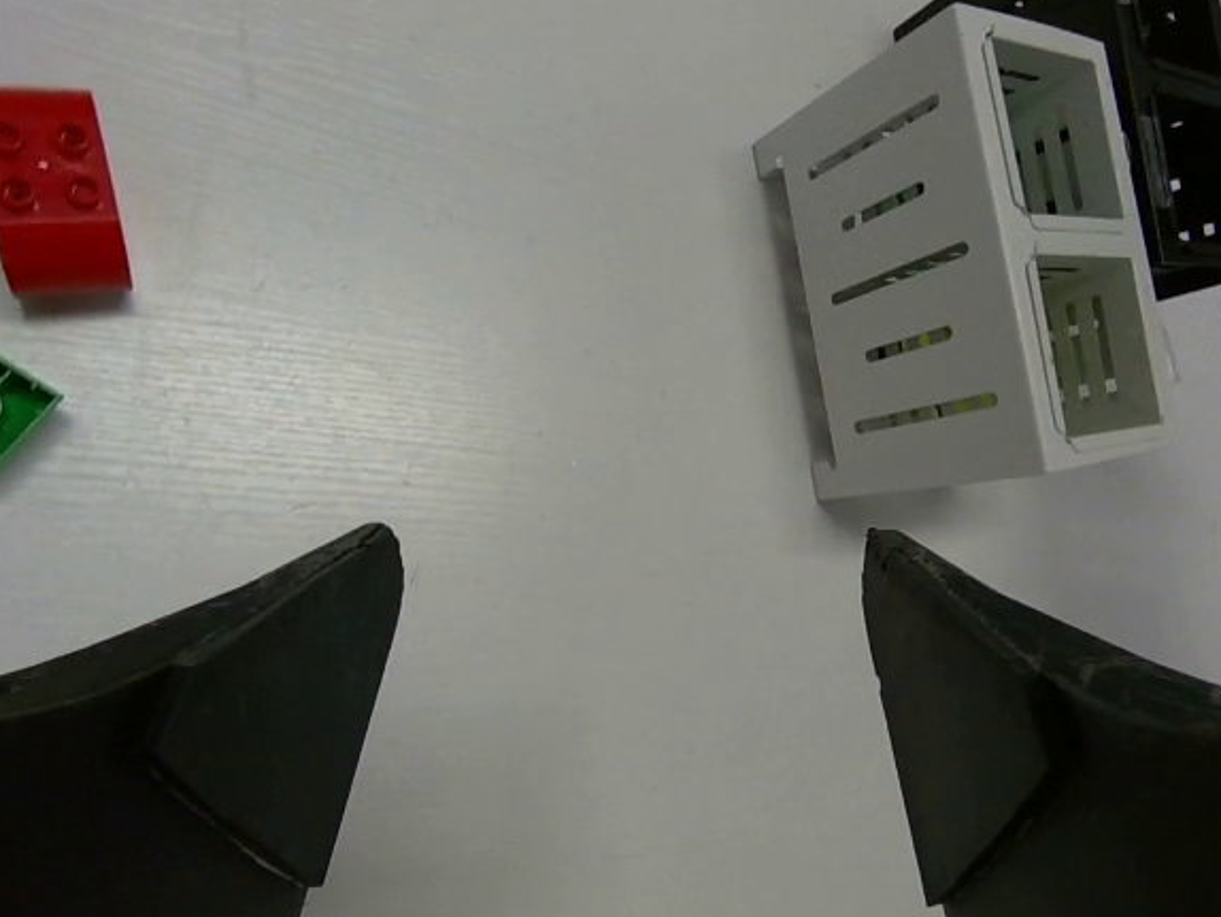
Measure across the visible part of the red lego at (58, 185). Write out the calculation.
True size ≈ 5.9 cm
Endpoints: (55, 90), (63, 289)
Apparent size = √((63 − 55)² + (289 − 90)²) = 199 px
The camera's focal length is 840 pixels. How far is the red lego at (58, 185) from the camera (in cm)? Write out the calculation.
Distance = focal length × true size / apparent size = 840 × 5.9 / 199 = 24.9 cm
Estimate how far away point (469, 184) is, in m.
0.350
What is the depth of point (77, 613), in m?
0.262
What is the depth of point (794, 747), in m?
0.398
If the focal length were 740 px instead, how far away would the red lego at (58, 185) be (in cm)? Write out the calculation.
Distance = focal length × true size / apparent size = 740 × 5.9 / 199 = 21.9 cm
